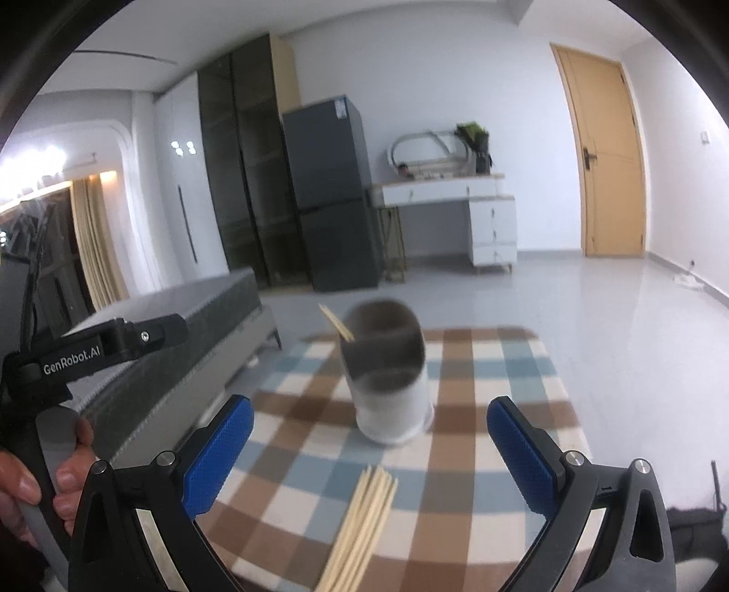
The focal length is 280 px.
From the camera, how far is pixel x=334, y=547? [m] Roughly 0.23 metres
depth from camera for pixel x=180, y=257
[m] Roughly 2.31 metres
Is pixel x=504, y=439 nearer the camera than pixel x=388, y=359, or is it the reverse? Pixel x=504, y=439
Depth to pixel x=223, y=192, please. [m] Roughly 1.96 metres
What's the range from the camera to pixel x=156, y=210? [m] Roughly 2.01 metres
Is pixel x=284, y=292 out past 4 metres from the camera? No
